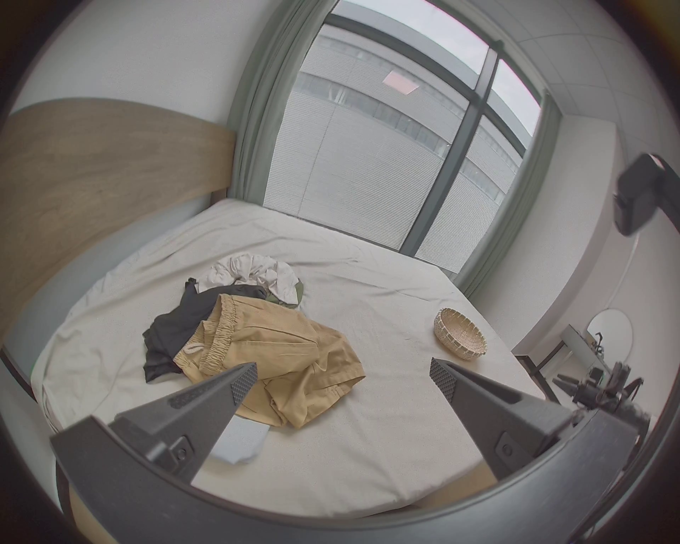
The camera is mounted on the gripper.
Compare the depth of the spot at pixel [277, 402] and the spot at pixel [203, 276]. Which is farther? spot at pixel [203, 276]
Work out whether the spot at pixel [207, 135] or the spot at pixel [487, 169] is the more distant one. spot at pixel [487, 169]
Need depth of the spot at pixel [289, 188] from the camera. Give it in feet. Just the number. 4.3
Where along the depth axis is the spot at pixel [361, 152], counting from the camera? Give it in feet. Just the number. 4.1
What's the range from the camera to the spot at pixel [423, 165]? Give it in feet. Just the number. 4.4
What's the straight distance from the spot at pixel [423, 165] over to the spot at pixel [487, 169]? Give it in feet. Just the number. 2.2
